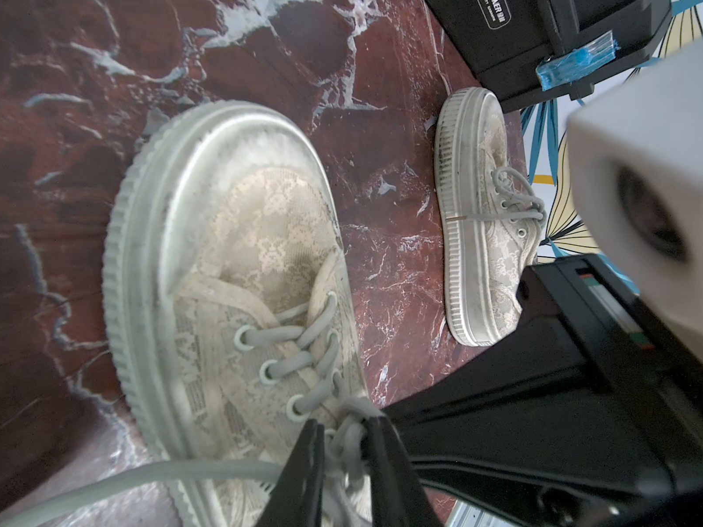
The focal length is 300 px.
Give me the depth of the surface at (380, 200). Relative to the camera, the surface at (380, 200) sits at a depth of 9.6 inches.
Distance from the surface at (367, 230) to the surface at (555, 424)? Taking depth into account, the surface at (555, 424) and the surface at (367, 230) are 6.6 inches apart.
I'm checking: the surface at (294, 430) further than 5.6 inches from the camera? no
